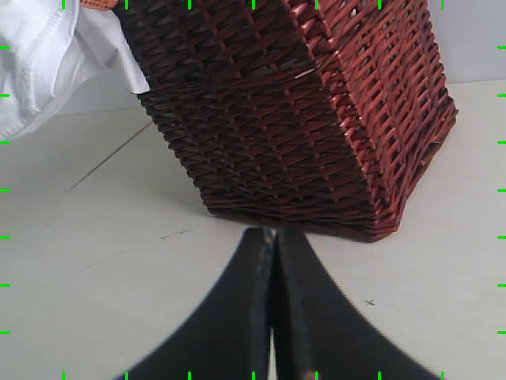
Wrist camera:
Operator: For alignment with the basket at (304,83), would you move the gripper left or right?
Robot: right
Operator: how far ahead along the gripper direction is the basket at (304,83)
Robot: 31.9 centimeters
